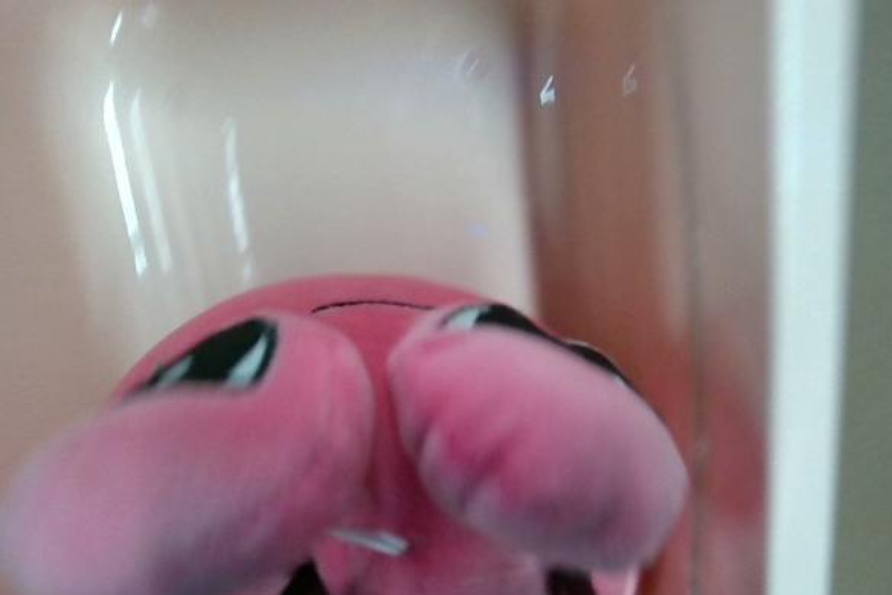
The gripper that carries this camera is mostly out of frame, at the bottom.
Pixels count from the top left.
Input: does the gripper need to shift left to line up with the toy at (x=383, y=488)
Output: Yes.
